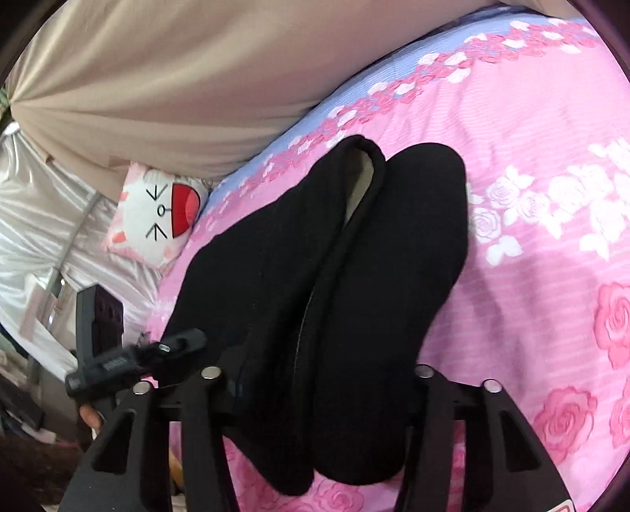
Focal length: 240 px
Operator: camera to the surface at (x=293, y=93) distance pls
Use a full sentence.
Robot: The surface at (x=293, y=93) is at a depth of 391 millimeters.
Operator: What's the depth to the surface at (x=506, y=223)? Use a full sentence.
Robot: The photo places the surface at (x=506, y=223) at a depth of 99 millimeters.
Operator: How far back from the surface at (x=397, y=118) is the surface at (x=287, y=132) along the optical axis? Use a full sentence.
Robot: The depth of the surface at (x=287, y=132) minus the depth of the surface at (x=397, y=118) comes out to 272 millimeters.
Operator: Less than 100 millimeters from the camera: is that where the surface at (x=363, y=449) is?
Robot: yes
Operator: Guess how far the surface at (x=263, y=440) is from the lens. Use a full sentence.
Robot: The camera is separated from the surface at (x=263, y=440) by 72 millimeters.
